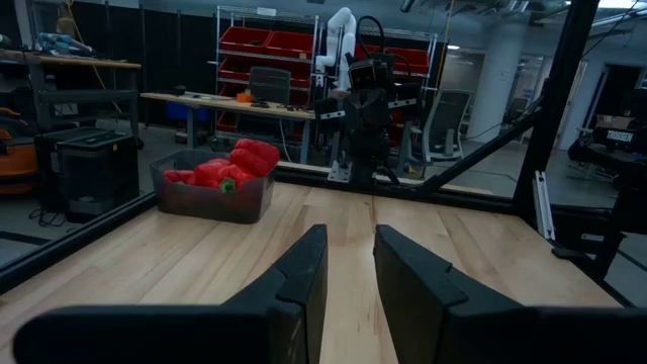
Query: Along the viewing direction, how far away is pixel 190,19?
Result: 3.63 m.
Query: Work out how far pixel 90,231 is from the camera's viewpoint.
Result: 0.44 m.
Query: Let me know the depth of pixel 303,63.
Result: 3.43 m.
Query: How far does pixel 488,30 lie from the point of view of this shot?
Result: 4.36 m.
Query: Which of pixel 527,96 and pixel 158,244 is at the front, depth-wise?
Result: Pixel 158,244.
Query: Along the viewing direction, how far away is pixel 102,168?
Result: 2.06 m.
Query: How far apart are pixel 102,168 and pixel 190,19 in real space, point to point?
Result: 2.35 m.
